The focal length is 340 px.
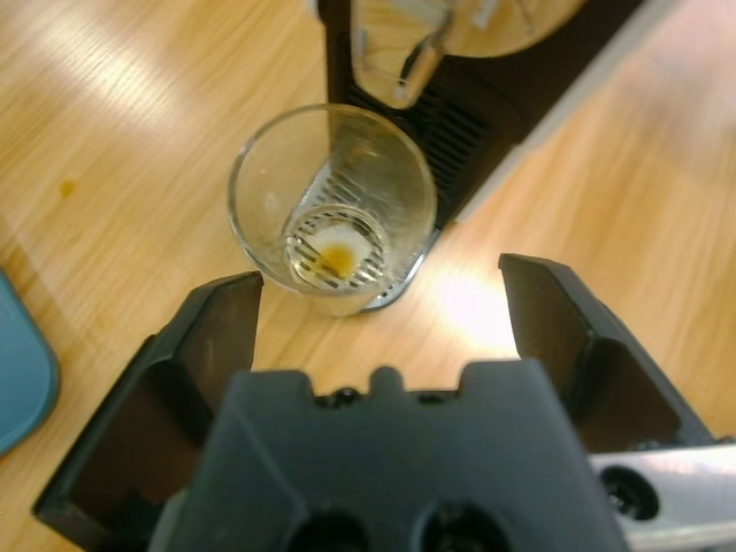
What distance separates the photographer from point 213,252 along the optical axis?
0.22 meters

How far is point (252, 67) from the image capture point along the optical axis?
9.61 inches

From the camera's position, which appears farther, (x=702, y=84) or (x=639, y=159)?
(x=702, y=84)

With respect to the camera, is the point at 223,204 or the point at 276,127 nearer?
the point at 276,127

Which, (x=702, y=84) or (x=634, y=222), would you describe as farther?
(x=702, y=84)

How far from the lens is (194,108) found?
233 millimetres

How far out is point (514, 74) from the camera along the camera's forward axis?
0.10m

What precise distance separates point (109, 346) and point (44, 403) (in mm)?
41

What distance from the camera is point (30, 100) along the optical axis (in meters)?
0.22

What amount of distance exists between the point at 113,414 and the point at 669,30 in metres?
0.49

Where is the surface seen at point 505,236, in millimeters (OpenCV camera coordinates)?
(93, -44, 245)

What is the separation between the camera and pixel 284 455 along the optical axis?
0.154 ft

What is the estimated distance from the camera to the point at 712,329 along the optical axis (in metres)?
0.25

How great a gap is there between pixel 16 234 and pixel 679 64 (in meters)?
0.54

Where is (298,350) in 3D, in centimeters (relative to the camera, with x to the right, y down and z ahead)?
(-4.8, 3.2, 21.2)

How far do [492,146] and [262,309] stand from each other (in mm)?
157

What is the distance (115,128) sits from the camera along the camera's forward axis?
223mm

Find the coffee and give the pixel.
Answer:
(336, 259)
